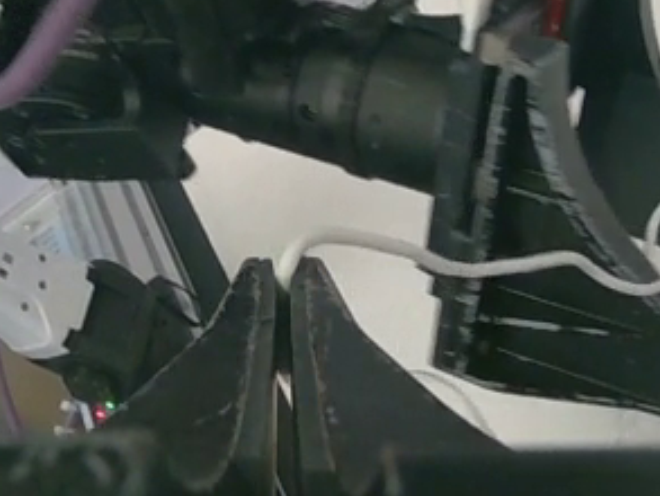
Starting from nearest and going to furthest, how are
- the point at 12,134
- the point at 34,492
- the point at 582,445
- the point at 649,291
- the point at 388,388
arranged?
the point at 34,492
the point at 388,388
the point at 649,291
the point at 12,134
the point at 582,445

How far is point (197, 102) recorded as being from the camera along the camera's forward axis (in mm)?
299

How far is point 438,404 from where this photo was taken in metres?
0.088

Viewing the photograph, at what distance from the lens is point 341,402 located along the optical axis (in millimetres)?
87

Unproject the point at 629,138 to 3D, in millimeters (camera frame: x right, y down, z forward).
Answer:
(107, -40, 318)

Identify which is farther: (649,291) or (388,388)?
(649,291)

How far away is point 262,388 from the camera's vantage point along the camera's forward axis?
9.2 cm

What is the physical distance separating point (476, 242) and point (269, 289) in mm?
126

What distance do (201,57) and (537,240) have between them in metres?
0.116

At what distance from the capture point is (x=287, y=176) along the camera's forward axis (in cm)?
77.1

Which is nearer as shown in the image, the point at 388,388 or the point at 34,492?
the point at 34,492

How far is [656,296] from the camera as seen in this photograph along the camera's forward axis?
0.240m

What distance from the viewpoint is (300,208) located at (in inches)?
29.45

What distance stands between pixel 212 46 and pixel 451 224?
92mm

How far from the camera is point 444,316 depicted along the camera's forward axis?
0.834 ft

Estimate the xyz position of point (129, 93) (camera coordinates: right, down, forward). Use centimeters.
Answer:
(-6.9, -5.3, 29.7)

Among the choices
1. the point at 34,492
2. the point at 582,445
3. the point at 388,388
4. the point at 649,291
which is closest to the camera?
the point at 34,492

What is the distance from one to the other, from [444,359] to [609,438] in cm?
33.4

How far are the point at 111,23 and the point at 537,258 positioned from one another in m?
0.152

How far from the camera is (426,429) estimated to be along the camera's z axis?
0.082 meters

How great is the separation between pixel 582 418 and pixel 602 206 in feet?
1.178

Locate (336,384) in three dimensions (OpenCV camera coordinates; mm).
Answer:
(1, 14, 92)

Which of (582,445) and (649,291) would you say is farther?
(582,445)
